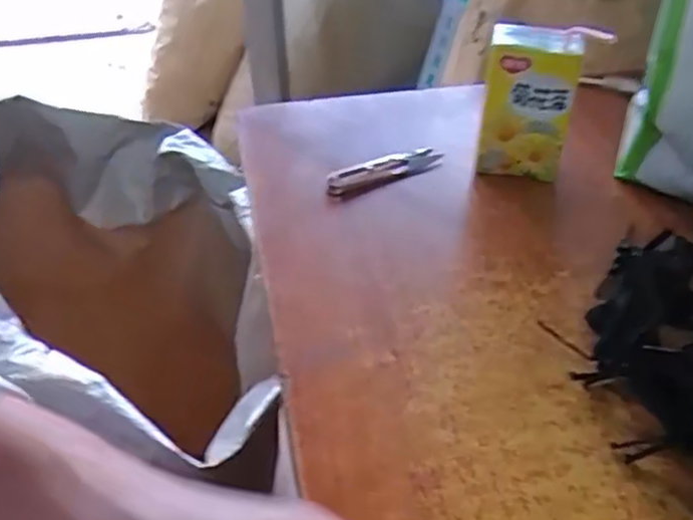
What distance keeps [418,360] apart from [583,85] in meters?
0.383

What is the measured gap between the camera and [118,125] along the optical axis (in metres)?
0.648

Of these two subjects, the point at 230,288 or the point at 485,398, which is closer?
the point at 485,398

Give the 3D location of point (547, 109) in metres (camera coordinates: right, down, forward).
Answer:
(0.146, -0.109, 0.494)

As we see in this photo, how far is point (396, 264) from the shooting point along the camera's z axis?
46.6cm

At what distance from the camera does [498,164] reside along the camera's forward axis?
529 millimetres

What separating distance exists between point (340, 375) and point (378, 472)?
0.216 ft

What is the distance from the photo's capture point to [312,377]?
400 millimetres

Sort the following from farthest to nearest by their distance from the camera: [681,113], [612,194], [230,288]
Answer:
[230,288] → [612,194] → [681,113]

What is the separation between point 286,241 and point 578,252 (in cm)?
20.9

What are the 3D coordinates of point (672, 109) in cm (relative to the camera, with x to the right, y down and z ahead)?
(22.4, -10.3, 46.4)

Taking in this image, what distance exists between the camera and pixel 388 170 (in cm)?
54.1

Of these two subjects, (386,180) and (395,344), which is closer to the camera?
(395,344)

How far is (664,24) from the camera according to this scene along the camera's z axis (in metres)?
0.448

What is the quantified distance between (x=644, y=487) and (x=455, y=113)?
36.9 cm

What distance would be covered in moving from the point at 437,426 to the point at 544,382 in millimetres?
69

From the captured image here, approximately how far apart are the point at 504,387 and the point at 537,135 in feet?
0.695

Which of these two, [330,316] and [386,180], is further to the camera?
[386,180]

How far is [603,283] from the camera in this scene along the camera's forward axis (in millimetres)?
444

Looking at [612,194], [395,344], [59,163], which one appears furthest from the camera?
[59,163]

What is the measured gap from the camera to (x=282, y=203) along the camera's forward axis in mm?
541

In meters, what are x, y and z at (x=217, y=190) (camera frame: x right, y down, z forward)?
(-0.112, -0.060, 0.593)

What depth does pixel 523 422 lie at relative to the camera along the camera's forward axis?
14.67 inches
